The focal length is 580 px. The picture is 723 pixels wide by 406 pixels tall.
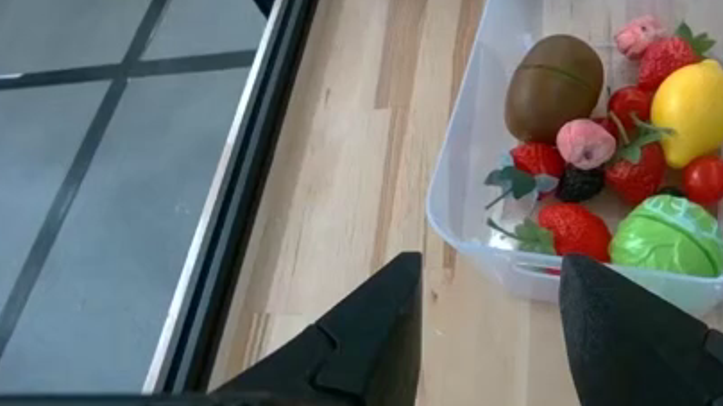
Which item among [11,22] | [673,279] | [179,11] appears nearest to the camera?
[673,279]

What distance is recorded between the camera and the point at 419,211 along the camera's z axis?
349 millimetres

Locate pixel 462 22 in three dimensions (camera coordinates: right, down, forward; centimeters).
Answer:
(7.3, -13.1, 40.9)

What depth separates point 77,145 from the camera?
2.013 meters

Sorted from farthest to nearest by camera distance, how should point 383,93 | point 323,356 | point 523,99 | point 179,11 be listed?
point 179,11, point 383,93, point 523,99, point 323,356

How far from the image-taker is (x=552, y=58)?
0.299 meters

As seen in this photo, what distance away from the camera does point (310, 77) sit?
438mm

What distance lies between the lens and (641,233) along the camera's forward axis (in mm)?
234

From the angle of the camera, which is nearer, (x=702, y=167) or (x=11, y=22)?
(x=702, y=167)

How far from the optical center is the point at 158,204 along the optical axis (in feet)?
5.669

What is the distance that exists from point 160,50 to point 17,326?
0.963 m

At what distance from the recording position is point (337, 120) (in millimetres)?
408

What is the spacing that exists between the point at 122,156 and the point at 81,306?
0.483 meters

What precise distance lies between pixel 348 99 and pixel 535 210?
168 mm

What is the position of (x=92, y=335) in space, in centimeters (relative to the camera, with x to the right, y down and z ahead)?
(-67.1, 33.3, 159.0)

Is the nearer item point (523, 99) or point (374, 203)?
point (523, 99)

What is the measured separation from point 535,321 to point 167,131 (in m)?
1.744

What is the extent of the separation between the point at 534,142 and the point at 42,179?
78.86 inches

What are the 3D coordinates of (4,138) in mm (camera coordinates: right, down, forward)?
(-1216, -226, 2187)

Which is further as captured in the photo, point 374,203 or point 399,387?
point 374,203

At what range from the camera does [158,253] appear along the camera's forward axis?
1639 millimetres

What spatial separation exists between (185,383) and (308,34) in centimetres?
26.8

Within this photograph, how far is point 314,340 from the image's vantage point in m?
0.073
